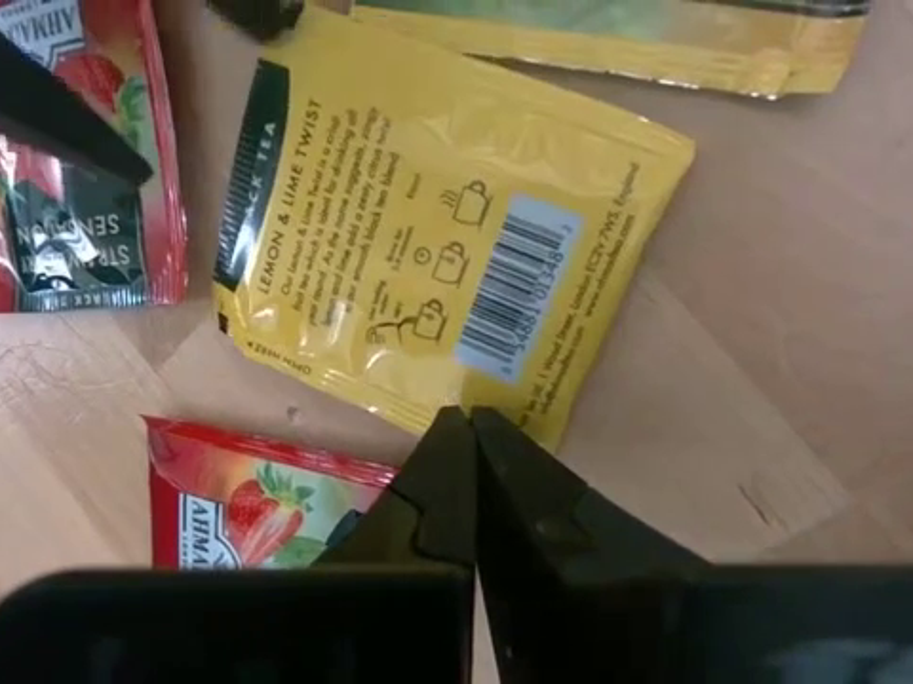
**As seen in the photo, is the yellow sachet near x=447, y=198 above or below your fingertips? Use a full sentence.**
In the photo, the yellow sachet near x=447, y=198 is above the fingertips.

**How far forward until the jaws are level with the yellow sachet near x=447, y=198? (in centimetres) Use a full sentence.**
The along-axis distance from the fingertips to the yellow sachet near x=447, y=198 works out to 1.1 cm.

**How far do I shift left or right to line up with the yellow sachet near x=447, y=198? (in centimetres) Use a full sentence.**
To line the gripper up with the yellow sachet near x=447, y=198, it needs to move 0.5 cm to the left.

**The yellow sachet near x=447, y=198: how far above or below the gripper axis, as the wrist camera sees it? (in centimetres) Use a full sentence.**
Measured in the wrist cam image, the yellow sachet near x=447, y=198's vertical distance from the end effector's aim line is 4.1 cm up.

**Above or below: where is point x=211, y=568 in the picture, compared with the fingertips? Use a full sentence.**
In the picture, point x=211, y=568 is below the fingertips.

